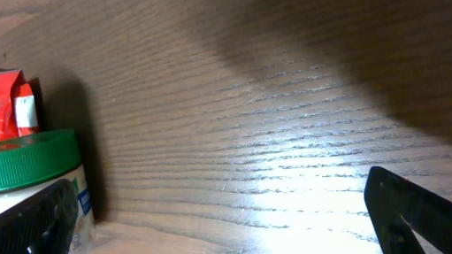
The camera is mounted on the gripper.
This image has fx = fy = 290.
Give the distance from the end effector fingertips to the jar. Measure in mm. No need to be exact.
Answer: 137 millimetres
